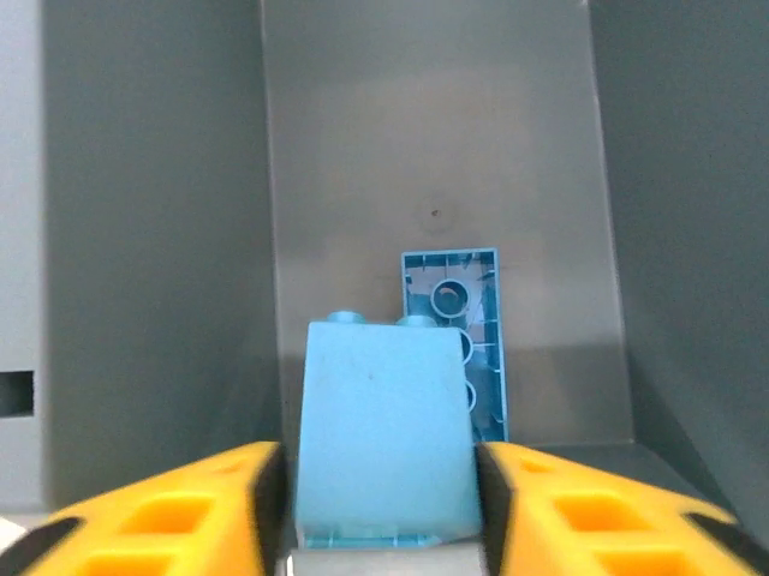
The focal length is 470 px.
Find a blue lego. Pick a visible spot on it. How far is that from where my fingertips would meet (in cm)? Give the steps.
Where the fingertips would meet: at (381, 467), depth ≈ 9.3 cm
Blue lego: at (386, 467), depth ≈ 9.1 cm
Forward = object depth - fingertip depth = 9.1 - 9.3 = -0.2 cm
Right of the fingertips ≈ 0.1 cm
Down from the fingertips ≈ -0.1 cm
Straight-line distance = √(forward² + right² + down²) = √((-0.2)² + 0.1² + (-0.1)²) = 0.2 cm
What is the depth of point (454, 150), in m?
0.180
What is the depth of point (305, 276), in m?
0.181
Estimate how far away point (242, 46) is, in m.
0.166
